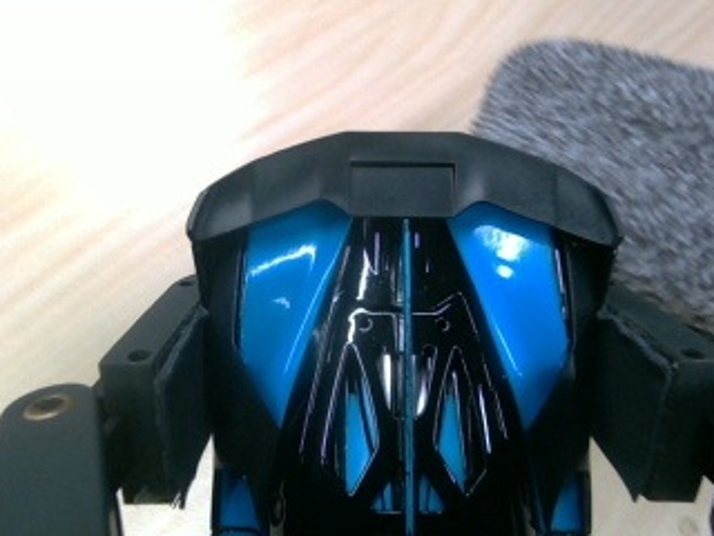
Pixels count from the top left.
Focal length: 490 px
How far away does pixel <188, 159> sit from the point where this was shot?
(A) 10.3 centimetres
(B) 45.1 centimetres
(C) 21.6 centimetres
(C) 21.6 centimetres
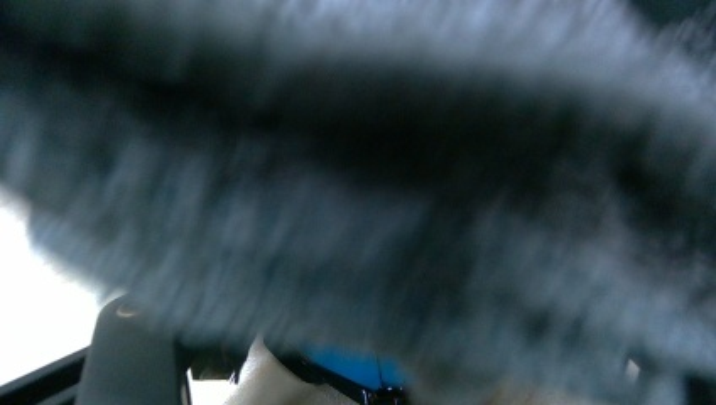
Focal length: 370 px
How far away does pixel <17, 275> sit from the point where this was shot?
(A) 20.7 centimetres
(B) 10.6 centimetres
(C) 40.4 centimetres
(B) 10.6 centimetres
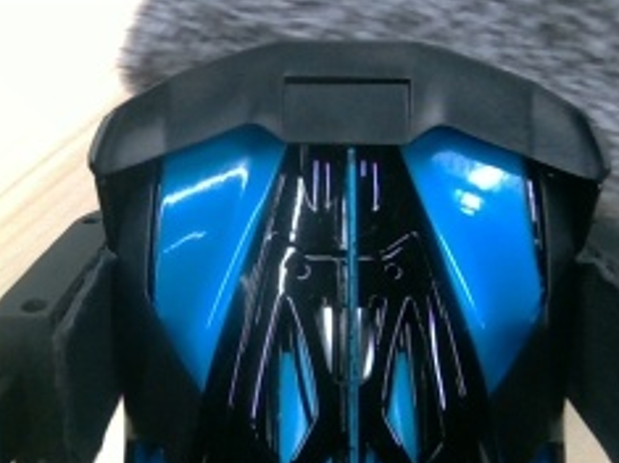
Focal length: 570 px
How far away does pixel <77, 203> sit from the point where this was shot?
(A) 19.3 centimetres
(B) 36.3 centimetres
(A) 19.3 centimetres
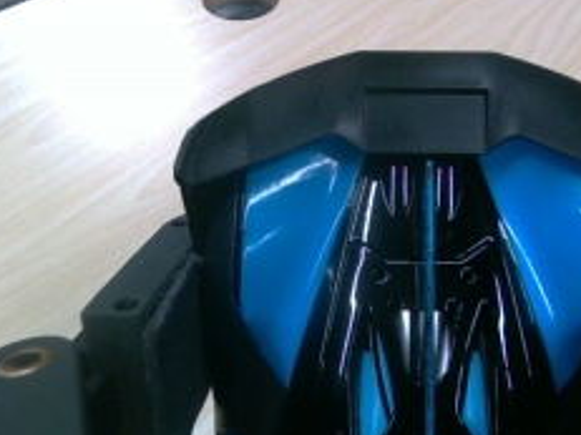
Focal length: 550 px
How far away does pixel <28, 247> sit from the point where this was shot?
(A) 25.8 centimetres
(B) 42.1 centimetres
(A) 25.8 centimetres
